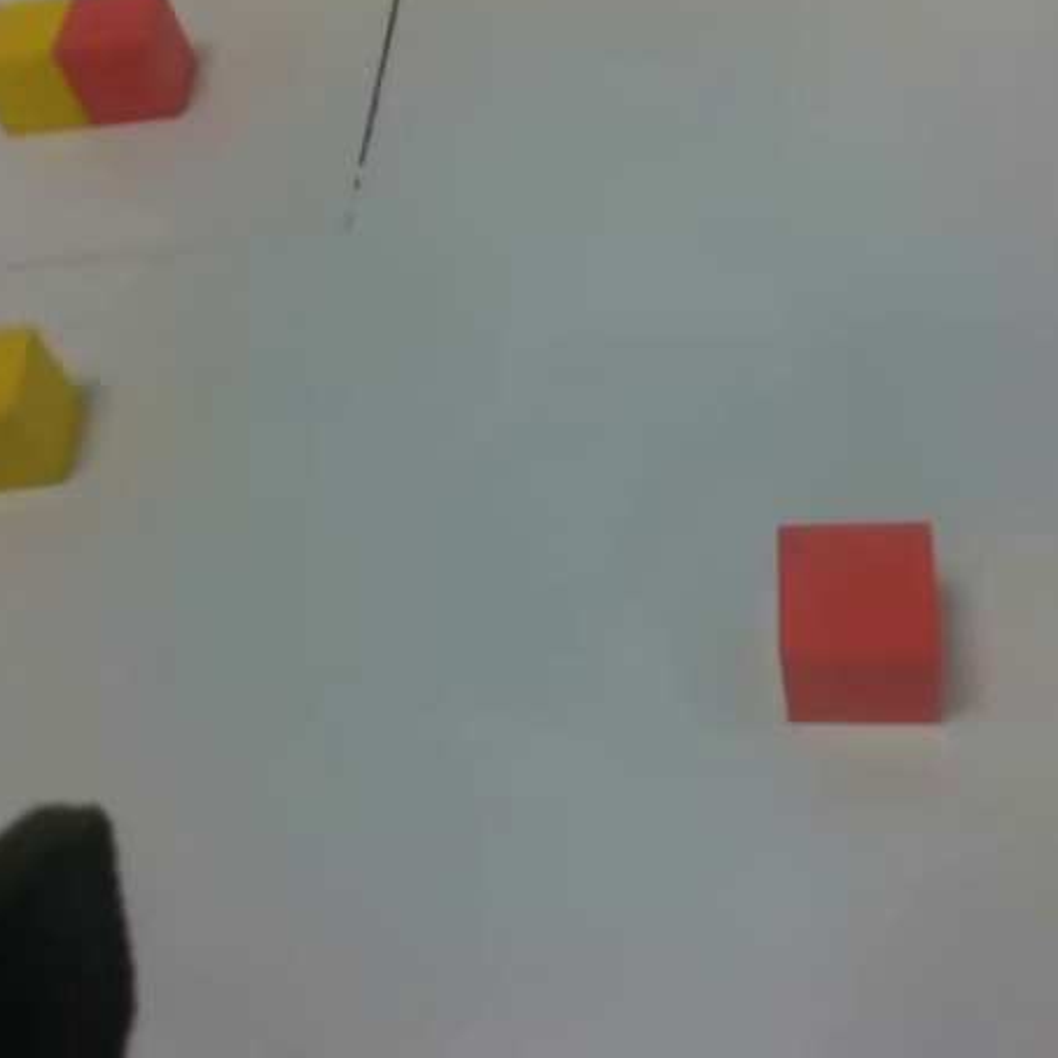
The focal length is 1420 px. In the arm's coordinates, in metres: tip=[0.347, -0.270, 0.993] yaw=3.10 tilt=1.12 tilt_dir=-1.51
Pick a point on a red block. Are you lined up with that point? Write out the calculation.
Red block: pixel (858, 620)
Spot straight below the gripper: below the picture
Offset right in the picture: about 0.043 m
Offset up in the picture: about 0.158 m
Picture right, in the arm's axes = (cos(yaw), sin(yaw)) = (cos(3.10), sin(3.10)) = (-0.999, 0.042)
Picture up, in the arm's axes = (-sin(yaw), cos(yaw)) = (-0.042, -0.999)
Move = offset right * picture right + offset up * picture up = 0.043 * (-0.999, 0.042) + 0.158 * (-0.042, -0.999) = (-0.050, -0.156) m
Target = tip + move = (0.347, -0.270) + (-0.050, -0.156) = (0.297, -0.426) m
Length of the move = sqrt((-0.050)^2 + (-0.156)^2) = 0.164 m
Lined up (within 0.02 m)? 0.164 >= 0.02, so no
